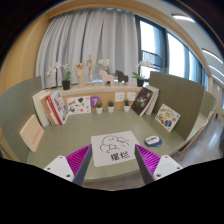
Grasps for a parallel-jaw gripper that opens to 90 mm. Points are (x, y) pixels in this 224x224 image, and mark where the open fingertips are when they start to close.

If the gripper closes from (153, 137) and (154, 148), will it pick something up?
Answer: Yes

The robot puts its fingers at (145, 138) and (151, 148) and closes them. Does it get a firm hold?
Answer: Yes

